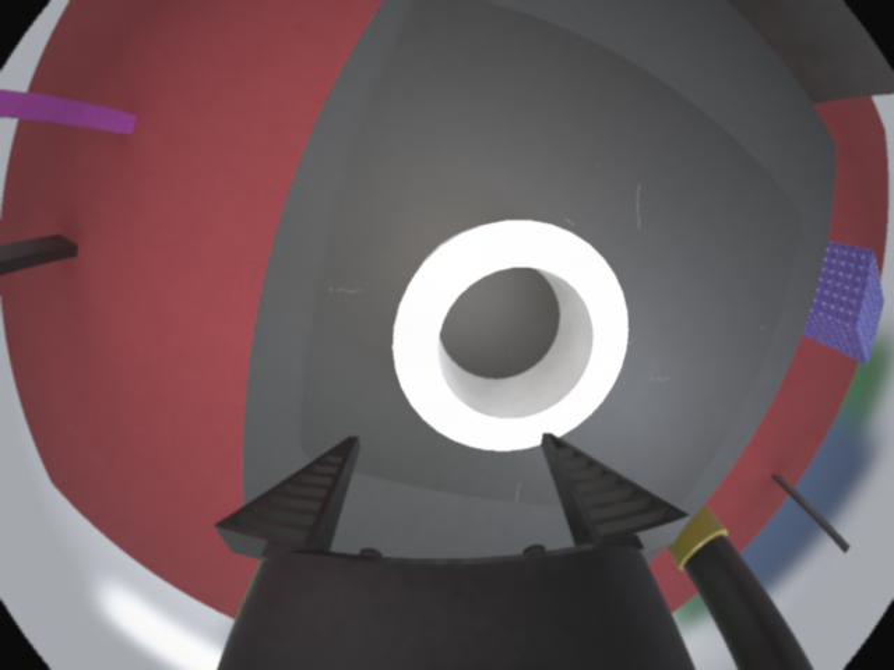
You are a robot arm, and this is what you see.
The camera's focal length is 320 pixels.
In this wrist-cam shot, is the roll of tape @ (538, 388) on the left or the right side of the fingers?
right
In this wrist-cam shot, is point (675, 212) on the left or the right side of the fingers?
right
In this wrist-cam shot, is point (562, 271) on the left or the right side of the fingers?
right
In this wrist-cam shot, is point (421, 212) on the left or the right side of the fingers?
left
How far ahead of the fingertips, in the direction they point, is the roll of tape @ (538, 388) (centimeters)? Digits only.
5.9
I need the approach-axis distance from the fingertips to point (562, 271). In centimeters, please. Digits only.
3.8
